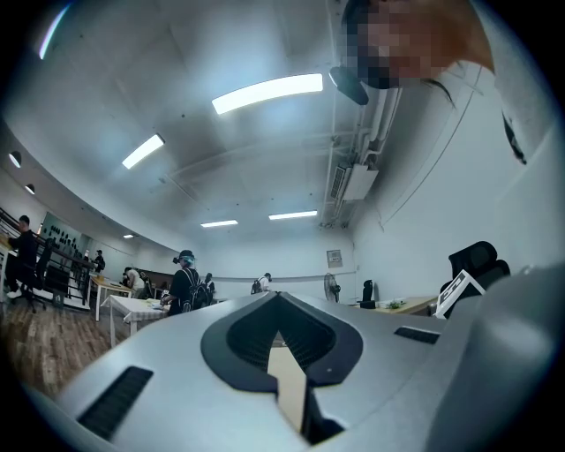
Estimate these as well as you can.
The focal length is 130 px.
Of the spot at pixel [319, 177] and the spot at pixel [184, 258], the one with the larger depth is the spot at pixel [319, 177].
Going straight from the spot at pixel [377, 305] to the spot at pixel [259, 201] covers 3.59m.
Measured from the camera, the spot at pixel [222, 197] is 3.57m away.
